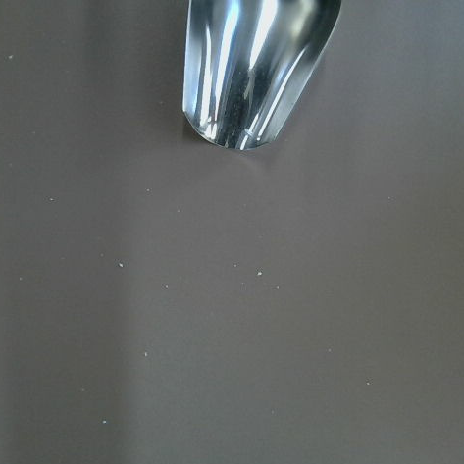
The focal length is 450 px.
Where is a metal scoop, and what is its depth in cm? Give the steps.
Position in the image: (253, 49)
Edges: (184, 75), (310, 75)
Span in pixels = 310 - 184 = 126 px
Physical span ≈ 8.5 cm
Distance from the camera = focal length × physical span / span in pixels = 450 × 8.5 / 126 = 30.4 cm
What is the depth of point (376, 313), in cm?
34.7
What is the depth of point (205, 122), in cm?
31.6
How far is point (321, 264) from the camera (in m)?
0.34
